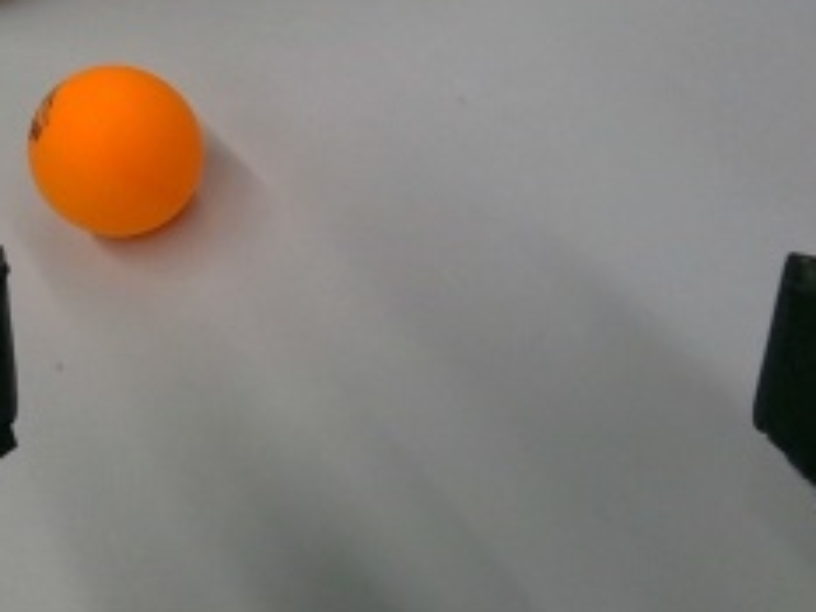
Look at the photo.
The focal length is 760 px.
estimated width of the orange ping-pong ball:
0.038 meters
